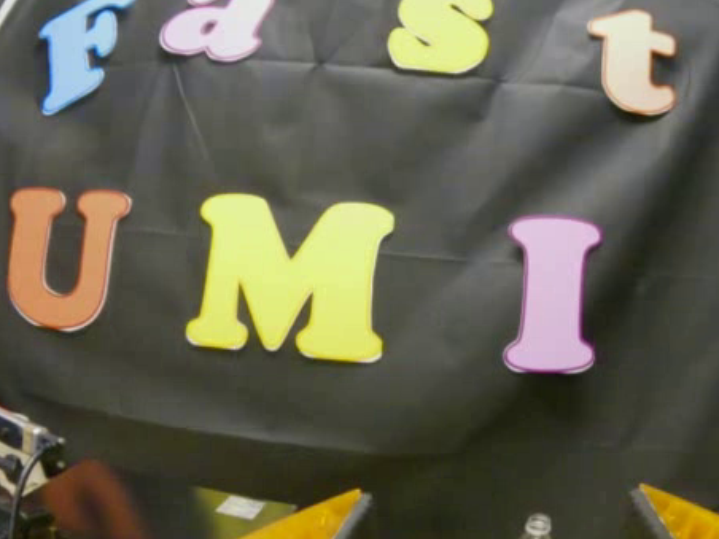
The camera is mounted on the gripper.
Q: Let me know the depth of pixel (718, 294).
A) 52.0 inches
B) 30.3 inches
A: B)
Q: Let me know the depth of pixel (183, 164).
A) 37.4 inches
B) 138.8 inches
C) 19.5 inches
D) 72.1 inches
A: A)
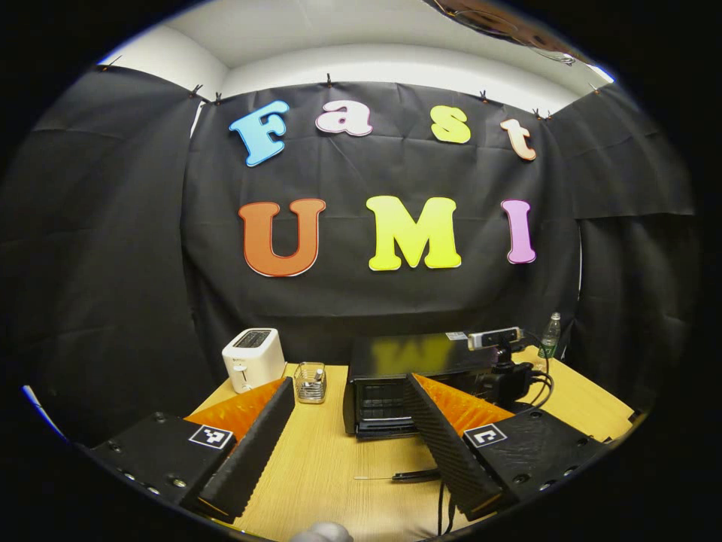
Q: Let me know the depth of pixel (472, 265).
A) 19.1 inches
B) 30.0 inches
C) 47.0 inches
A: B)
Q: Let me know the depth of pixel (442, 241).
A) 58.4 inches
B) 29.9 inches
A: B)
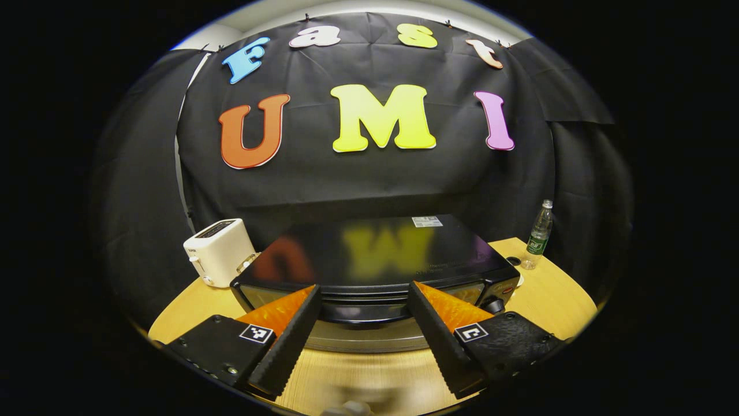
Q: Let me know the depth of pixel (468, 306).
A) 3.5 inches
B) 1.0 inches
C) 6.6 inches
D) 1.9 inches
A: A)
Q: Let me know the depth of pixel (355, 156).
A) 19.5 inches
B) 30.8 inches
A: A)
